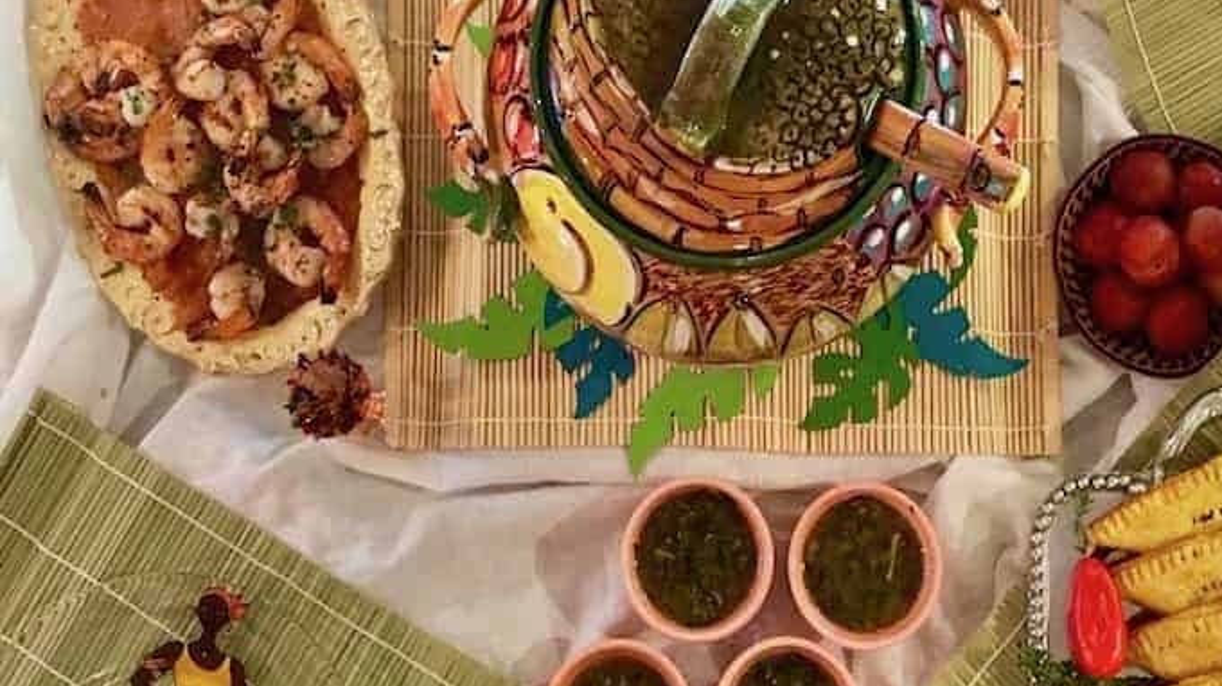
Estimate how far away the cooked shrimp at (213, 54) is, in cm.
133.2
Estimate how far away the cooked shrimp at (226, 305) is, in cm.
132.7
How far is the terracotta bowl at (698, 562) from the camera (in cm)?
130.6
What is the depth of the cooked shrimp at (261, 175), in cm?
132.5
